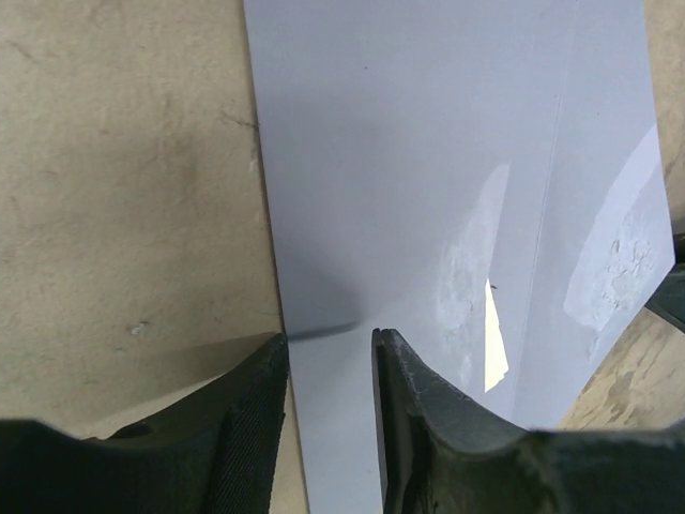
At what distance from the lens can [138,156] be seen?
0.360 feet

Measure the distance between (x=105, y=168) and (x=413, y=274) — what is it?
0.330 ft

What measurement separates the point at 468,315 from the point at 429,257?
38 mm

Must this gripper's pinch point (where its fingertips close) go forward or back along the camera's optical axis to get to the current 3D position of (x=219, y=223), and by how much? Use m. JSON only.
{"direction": "back", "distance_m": 0.023}

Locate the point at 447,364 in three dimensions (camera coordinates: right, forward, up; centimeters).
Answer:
(4.5, 19.2, -4.5)

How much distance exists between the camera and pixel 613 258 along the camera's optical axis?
0.681 ft

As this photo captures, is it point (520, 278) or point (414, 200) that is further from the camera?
point (520, 278)

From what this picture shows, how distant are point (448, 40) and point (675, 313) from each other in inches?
6.49

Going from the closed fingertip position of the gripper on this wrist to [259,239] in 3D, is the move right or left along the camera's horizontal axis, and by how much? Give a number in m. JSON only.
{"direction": "left", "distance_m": 0.021}

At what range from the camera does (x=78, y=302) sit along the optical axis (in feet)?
0.38

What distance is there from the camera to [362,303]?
0.16 meters

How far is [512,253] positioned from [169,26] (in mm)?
142

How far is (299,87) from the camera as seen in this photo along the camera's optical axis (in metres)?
0.12

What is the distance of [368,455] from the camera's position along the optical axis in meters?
0.19

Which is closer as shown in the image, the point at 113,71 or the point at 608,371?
the point at 113,71

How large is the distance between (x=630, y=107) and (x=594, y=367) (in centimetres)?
13.5

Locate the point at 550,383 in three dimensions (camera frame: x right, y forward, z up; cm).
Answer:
(10.9, 23.4, -6.6)

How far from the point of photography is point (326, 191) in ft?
0.44

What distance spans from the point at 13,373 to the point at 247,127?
0.09 meters

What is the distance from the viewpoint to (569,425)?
27.9cm

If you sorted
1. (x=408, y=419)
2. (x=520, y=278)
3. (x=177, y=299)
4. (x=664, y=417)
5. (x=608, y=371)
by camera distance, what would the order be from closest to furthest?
(x=408, y=419), (x=177, y=299), (x=520, y=278), (x=608, y=371), (x=664, y=417)

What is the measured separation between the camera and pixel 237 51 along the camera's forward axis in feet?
0.36

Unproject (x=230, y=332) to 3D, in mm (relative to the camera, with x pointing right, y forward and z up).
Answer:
(-34, 140, -23)

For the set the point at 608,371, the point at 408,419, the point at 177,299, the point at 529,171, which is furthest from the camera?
the point at 608,371

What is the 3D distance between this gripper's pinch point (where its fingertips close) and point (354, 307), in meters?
0.01

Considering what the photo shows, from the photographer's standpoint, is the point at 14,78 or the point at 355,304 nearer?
the point at 14,78

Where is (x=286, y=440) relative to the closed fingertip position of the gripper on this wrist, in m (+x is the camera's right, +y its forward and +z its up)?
(-0.019, 0.022, -0.042)
